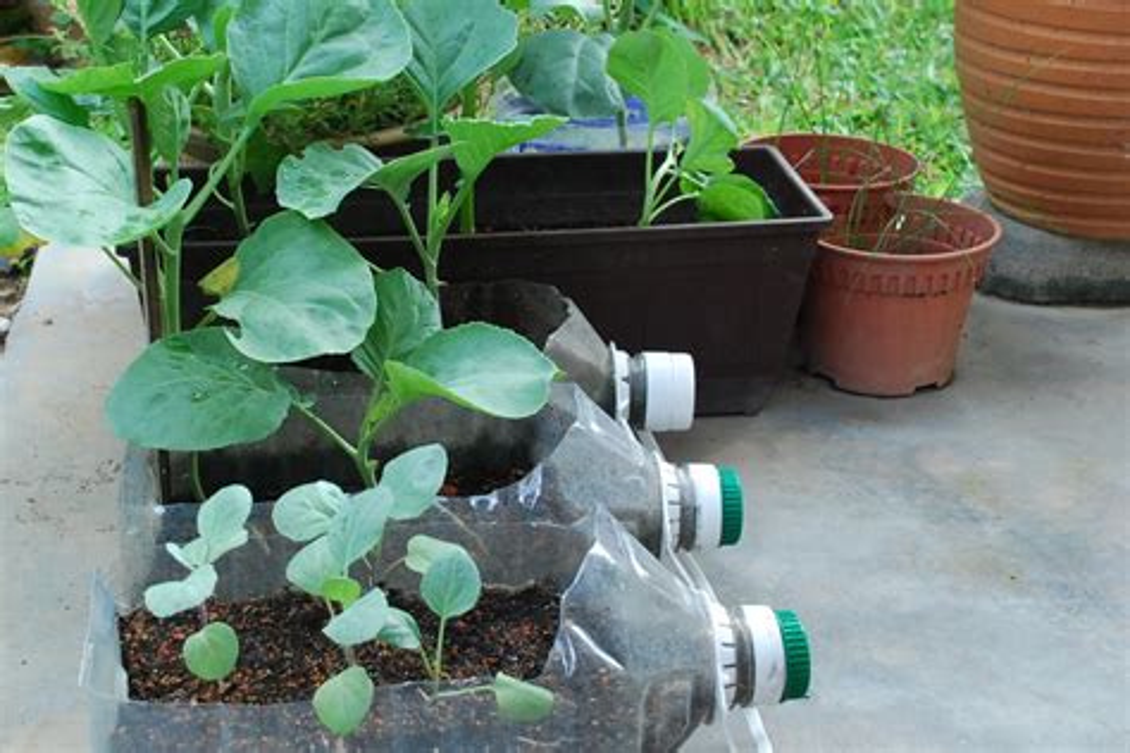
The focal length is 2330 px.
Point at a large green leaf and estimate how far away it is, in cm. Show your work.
Position in the image: (196, 396)
Endpoints: (108, 399), (289, 391)
Size in the image = sqrt((289 - 108)^2 + (399 - 391)^2) = 181 px
Physical size: about 7.8 cm
Distance from the camera = focal length * physical size / size in the image = 2330 * 7.8 / 181 = 100.4 cm
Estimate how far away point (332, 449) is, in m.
1.139
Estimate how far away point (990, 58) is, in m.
1.573
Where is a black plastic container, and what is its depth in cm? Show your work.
Position in the image: (609, 258)
Endpoints: (208, 210), (804, 287)
Size in the image = sqrt((804 - 208)^2 + (287 - 210)^2) = 601 px
Physical size: about 35.0 cm
Distance from the camera = focal length * physical size / size in the image = 2330 * 35.0 / 601 = 135.7 cm
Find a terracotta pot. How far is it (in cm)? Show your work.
Position in the image: (897, 299)
Endpoints: (830, 377), (969, 208)
Size in the image = sqrt((969 - 830)^2 + (377 - 208)^2) = 219 px
Physical size: about 13.5 cm
Distance from the camera = focal length * physical size / size in the image = 2330 * 13.5 / 219 = 143.6 cm
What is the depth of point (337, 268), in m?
1.009
